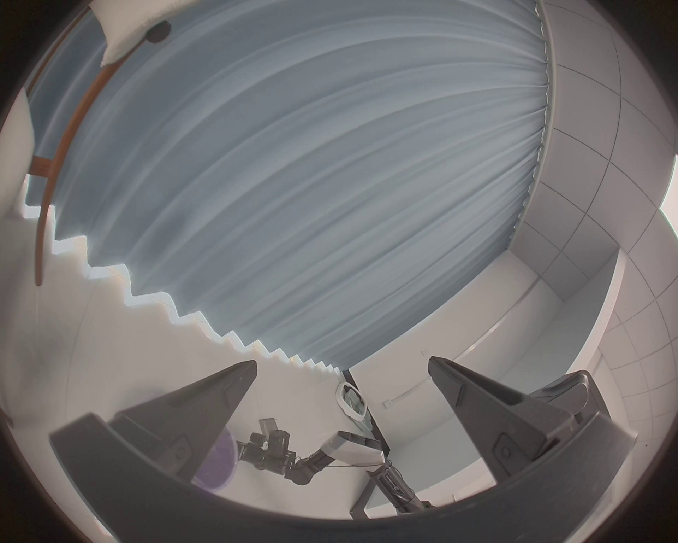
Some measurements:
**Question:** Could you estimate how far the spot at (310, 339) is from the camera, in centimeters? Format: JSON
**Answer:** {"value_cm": 117.3}

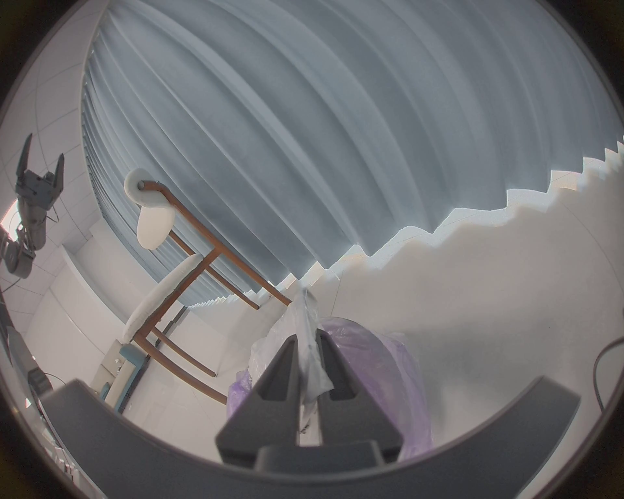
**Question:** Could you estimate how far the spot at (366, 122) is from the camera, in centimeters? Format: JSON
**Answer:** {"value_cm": 34.6}

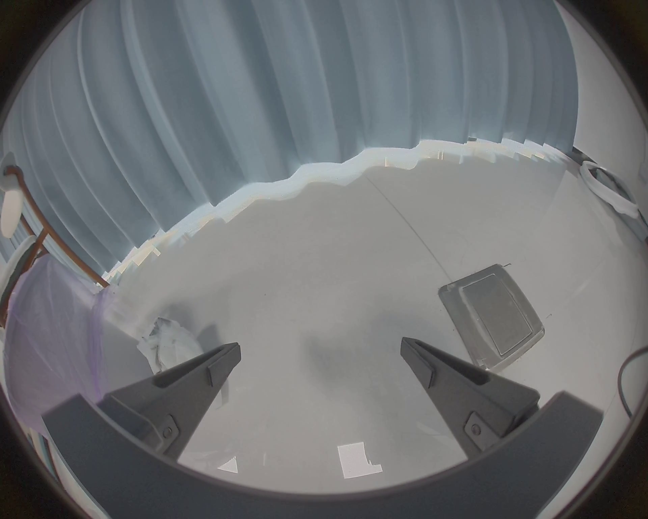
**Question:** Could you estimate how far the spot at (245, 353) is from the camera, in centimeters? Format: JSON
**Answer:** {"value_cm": 19.7}

